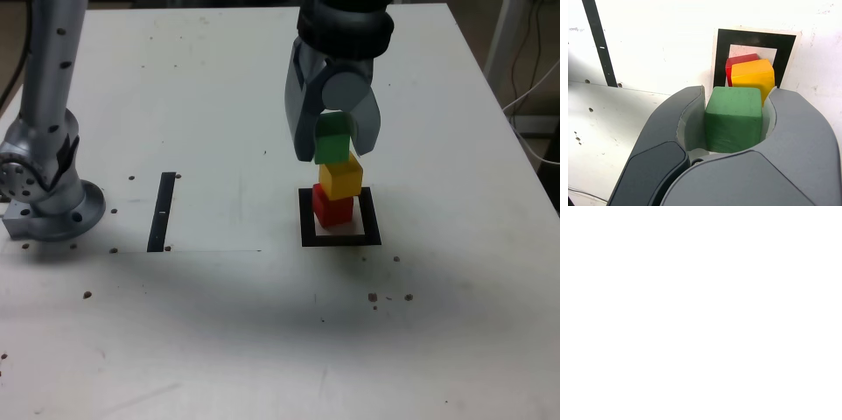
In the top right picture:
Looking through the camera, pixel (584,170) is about 0.47 metres away.
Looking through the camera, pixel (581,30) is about 0.25 metres away.
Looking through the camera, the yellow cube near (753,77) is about 0.16 metres away.
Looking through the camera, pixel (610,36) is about 0.25 metres away.
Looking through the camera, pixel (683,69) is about 0.26 metres away.
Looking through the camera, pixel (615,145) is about 0.38 metres away.
